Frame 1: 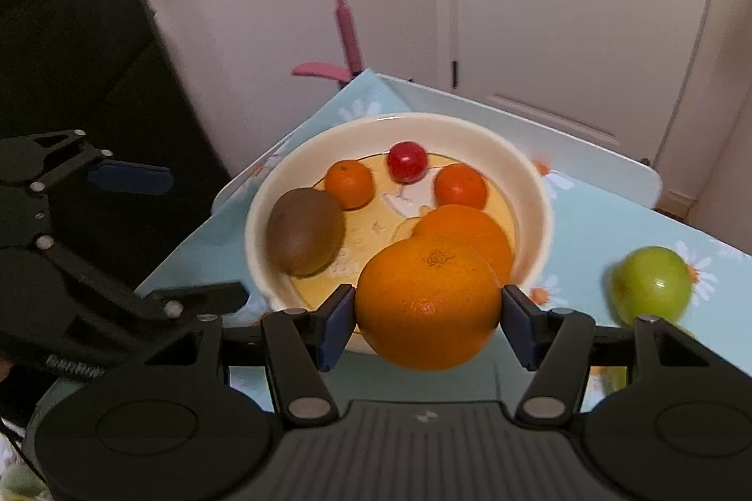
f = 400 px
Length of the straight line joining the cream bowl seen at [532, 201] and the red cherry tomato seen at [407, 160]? 9.6 cm
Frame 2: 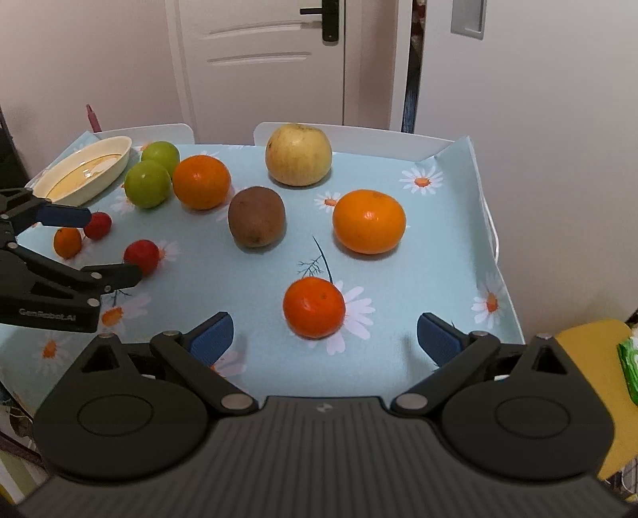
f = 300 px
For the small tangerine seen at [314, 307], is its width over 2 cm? yes
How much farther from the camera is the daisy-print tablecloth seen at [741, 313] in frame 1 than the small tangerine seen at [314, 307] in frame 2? 3.9 cm
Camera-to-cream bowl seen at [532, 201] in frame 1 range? 26.3 cm
